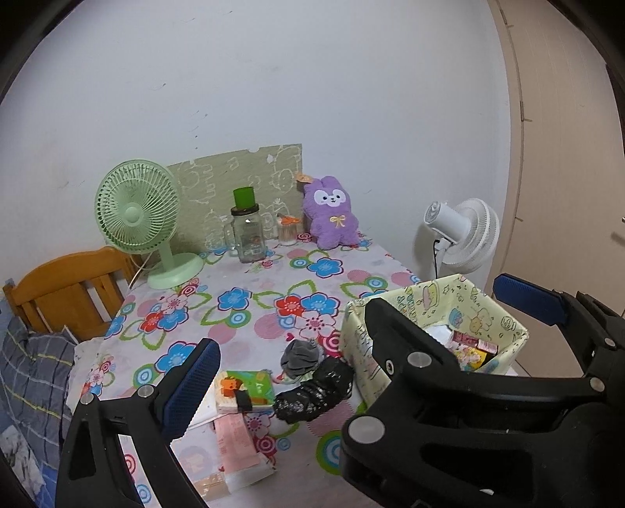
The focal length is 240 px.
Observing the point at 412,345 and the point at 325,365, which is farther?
the point at 325,365

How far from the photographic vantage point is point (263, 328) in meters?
0.395

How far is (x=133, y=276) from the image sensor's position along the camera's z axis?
1.988ft

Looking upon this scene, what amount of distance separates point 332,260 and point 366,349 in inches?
14.69

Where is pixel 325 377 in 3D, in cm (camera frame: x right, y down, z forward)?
(1.3, 12.1, 26.1)

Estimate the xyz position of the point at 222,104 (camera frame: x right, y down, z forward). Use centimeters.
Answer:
(-25.4, -46.5, 50.6)

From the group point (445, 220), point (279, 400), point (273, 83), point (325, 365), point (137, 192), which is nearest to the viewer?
point (279, 400)

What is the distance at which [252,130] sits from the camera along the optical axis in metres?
0.571

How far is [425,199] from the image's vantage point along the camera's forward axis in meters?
0.836

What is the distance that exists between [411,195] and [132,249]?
0.891 meters

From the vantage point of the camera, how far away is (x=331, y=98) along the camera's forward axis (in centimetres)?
57.7

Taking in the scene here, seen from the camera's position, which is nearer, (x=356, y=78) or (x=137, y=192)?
(x=137, y=192)

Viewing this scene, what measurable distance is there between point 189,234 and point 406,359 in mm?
735

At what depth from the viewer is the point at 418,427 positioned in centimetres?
4.2

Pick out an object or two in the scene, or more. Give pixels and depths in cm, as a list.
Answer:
- crumpled black bag (312,397): 25.2 cm
- pink packet (236,442): 20.4 cm
- green tissue pack (246,391): 25.3 cm
- grey sock ball (300,354): 28.4 cm

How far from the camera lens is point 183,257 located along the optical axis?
614 mm

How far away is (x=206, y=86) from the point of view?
460 mm

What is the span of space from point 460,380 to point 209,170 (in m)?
0.712
